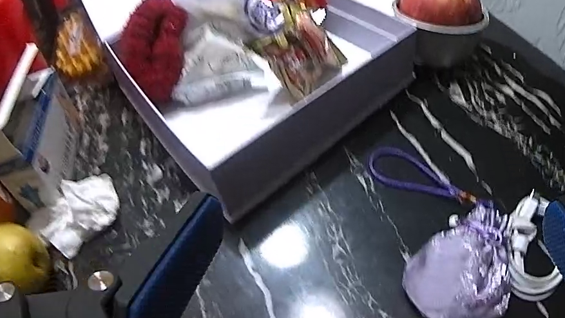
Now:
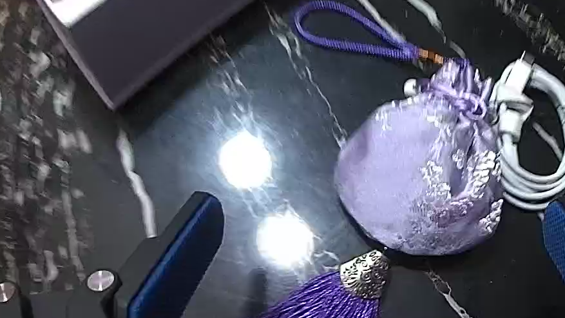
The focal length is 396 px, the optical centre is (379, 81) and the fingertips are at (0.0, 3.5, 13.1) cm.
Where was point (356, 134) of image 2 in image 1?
[417, 253]
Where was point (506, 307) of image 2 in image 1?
out of view
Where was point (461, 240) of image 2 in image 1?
out of view
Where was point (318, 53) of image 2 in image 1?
[387, 190]
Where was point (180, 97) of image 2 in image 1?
[286, 218]
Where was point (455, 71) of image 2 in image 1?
[483, 212]
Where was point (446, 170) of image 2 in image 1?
[475, 277]
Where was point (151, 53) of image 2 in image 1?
[262, 184]
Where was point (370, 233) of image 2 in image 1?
[425, 315]
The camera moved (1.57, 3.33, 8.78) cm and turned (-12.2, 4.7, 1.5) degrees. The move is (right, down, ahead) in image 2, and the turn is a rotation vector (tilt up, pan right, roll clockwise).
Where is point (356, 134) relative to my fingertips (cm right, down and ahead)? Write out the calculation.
Match in image 1: (417, 253)
Lens distortion: too large to triangulate
Depth by eye ~ 15.4 cm
Right of the camera = (x - centre x) * depth / focal length = (356 - 379) * 15.4 / 396 = -0.9 cm
Down from the camera = (y - centre y) * depth / focal length = (134 - 81) * 15.4 / 396 = 2.1 cm
From the fingertips = (right, down, depth) - fingertips = (-0.9, 2.1, 15.4) - (0.0, 3.5, 13.1) = (-0.9, -1.4, 2.3) cm
Between the fingers? no
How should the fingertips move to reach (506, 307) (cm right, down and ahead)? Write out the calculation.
Match in image 1: out of view, so can't triangulate
Depth by eye ~ 13.2 cm
Right of the camera ~ 5.0 cm
Down from the camera ~ 8.9 cm
From the fingertips = (right, down, depth) - fingertips = (5.0, 8.9, 13.2) - (0.0, 3.5, 13.1) = (5.0, 5.4, 0.1) cm
Between the fingers? no
